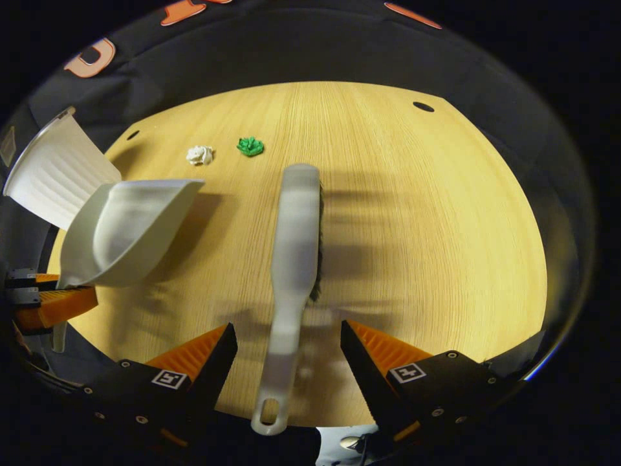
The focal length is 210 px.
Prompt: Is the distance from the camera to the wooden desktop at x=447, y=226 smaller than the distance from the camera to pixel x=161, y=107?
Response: yes

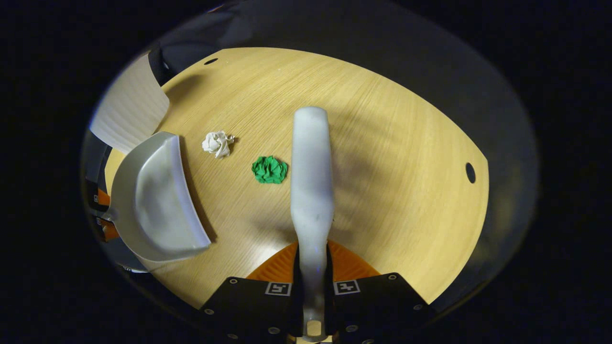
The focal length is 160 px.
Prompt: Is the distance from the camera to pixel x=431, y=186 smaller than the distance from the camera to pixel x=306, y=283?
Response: no

